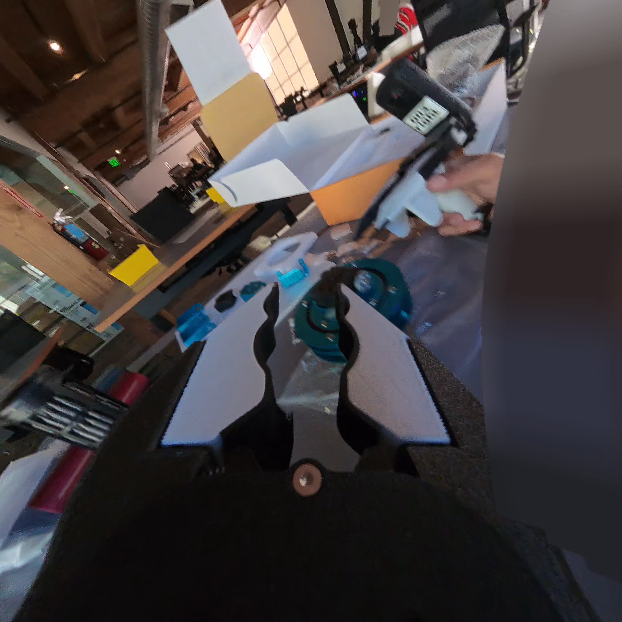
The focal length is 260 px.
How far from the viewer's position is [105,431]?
0.956 feet

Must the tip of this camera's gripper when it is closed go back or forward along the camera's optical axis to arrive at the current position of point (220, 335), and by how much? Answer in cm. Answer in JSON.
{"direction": "back", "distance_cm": 5.7}

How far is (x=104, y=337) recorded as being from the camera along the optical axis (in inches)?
143.76

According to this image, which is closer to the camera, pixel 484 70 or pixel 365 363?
pixel 365 363

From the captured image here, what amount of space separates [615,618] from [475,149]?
507mm

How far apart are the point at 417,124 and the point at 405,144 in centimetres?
22.8

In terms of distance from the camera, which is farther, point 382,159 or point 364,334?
point 382,159

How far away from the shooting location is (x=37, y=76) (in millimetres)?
4083

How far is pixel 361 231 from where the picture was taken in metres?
0.292

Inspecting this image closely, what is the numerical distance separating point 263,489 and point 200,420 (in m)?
0.026

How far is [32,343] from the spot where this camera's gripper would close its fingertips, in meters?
2.678

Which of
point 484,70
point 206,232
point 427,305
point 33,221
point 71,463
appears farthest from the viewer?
point 33,221

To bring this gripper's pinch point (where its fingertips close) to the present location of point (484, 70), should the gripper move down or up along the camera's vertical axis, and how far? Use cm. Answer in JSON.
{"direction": "up", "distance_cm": 43.4}

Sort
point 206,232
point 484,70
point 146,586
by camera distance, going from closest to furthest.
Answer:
point 146,586, point 484,70, point 206,232

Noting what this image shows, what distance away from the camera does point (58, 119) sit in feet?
16.373

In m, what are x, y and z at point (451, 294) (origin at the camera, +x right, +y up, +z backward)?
(0.157, 0.018, -0.292)

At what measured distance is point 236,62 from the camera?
3.457 ft

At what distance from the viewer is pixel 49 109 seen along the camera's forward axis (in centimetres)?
478.5

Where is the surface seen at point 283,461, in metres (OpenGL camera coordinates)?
(-0.028, -0.149, -0.259)

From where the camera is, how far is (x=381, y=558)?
4.2 centimetres

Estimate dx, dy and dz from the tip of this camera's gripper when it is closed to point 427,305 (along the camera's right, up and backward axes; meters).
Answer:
(0.134, -0.008, -0.147)

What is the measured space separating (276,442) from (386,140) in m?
0.641

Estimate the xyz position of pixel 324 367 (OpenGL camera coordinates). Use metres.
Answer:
(0.016, -0.069, -0.317)

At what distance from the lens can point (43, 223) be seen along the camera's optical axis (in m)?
1.898

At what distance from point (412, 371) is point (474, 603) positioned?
5.0 centimetres

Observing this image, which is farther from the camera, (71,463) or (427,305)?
(71,463)

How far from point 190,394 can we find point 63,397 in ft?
0.989
